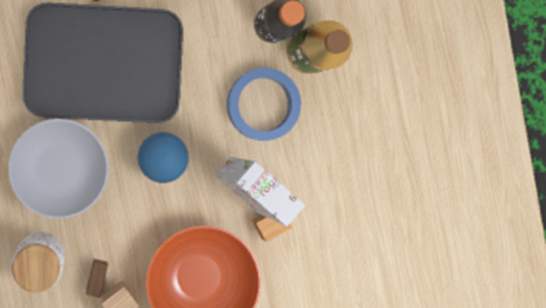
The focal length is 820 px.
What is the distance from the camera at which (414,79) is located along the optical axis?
124.4 centimetres

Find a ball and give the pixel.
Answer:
(163,157)

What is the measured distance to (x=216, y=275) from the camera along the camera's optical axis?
3.883ft

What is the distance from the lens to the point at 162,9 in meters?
1.145

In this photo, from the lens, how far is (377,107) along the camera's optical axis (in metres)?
1.233

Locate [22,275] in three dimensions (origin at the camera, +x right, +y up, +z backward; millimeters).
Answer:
(-315, -154, -1010)

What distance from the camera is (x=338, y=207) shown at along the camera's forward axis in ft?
4.018

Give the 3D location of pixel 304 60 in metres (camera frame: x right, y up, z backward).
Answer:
(0.041, 0.125, -1.130)

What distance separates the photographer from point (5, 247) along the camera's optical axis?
1.119 meters

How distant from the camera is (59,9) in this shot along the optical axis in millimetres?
1124

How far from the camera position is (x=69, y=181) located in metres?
1.133
